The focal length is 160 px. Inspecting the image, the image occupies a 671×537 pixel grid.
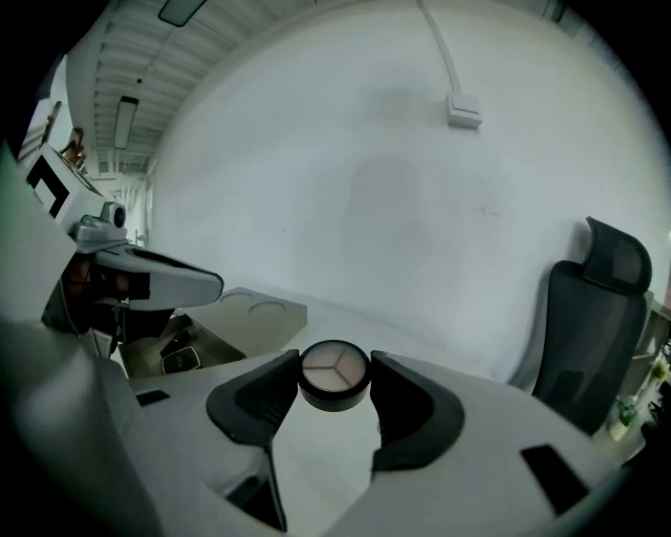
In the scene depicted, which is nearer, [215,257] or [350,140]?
[350,140]

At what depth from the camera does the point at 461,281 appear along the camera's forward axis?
344 mm

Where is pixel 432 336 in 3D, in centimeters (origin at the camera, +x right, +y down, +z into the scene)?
(27.3, 19.1, 39.2)

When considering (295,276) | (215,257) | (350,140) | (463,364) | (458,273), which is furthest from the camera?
(215,257)

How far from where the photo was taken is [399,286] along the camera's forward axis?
1.337ft

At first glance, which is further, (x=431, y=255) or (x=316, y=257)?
(x=316, y=257)

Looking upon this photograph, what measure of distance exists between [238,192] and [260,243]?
0.27 m

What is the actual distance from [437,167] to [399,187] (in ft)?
0.37

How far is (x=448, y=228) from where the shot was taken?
0.34m

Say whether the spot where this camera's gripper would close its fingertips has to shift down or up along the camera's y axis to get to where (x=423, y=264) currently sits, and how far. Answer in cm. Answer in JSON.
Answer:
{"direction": "up", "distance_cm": 6.5}

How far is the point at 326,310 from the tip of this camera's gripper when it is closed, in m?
0.34

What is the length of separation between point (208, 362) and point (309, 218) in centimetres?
43.9

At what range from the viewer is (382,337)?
34.3 cm

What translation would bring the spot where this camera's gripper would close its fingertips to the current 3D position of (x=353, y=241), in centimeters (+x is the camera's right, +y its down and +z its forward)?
(5.5, -13.0, 32.8)

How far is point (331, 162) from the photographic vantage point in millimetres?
412

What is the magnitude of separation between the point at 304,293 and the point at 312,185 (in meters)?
0.35

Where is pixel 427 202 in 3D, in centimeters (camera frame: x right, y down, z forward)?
(22.5, -16.6, 34.5)

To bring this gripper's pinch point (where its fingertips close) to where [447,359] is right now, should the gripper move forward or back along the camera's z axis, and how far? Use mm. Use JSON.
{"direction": "forward", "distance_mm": 183}

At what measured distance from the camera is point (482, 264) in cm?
31.7

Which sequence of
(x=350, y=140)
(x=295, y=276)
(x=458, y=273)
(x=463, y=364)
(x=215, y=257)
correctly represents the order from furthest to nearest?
(x=215, y=257)
(x=295, y=276)
(x=350, y=140)
(x=458, y=273)
(x=463, y=364)

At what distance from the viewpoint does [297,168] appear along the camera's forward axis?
17.96 inches

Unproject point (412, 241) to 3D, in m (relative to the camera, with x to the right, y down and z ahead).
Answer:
(0.193, -0.071, 0.376)

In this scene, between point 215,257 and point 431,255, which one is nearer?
point 431,255

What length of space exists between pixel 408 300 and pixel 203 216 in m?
1.07

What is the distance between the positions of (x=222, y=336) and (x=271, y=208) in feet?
1.48

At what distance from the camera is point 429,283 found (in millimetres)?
377

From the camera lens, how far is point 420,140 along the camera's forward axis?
313 mm
